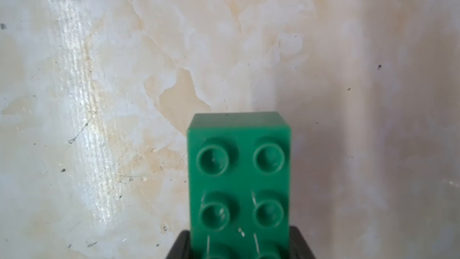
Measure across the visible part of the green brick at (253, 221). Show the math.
Actual size ≈ 3.1 cm
Endpoints: (191, 223), (288, 220)
Size in the image = sqrt((288 - 191)^2 + (223 - 220)^2) = 97 px
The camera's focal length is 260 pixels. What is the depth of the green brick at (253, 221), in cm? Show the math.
Depth = focal length * actual size / size in the image = 260 * 3.1 / 97 = 8.3 cm
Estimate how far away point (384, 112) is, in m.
0.182
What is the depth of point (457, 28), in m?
0.182
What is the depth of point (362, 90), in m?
0.179
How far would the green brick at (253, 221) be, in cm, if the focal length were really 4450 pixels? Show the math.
Depth = focal length * actual size / size in the image = 4450 * 3.1 / 97 = 142.2 cm
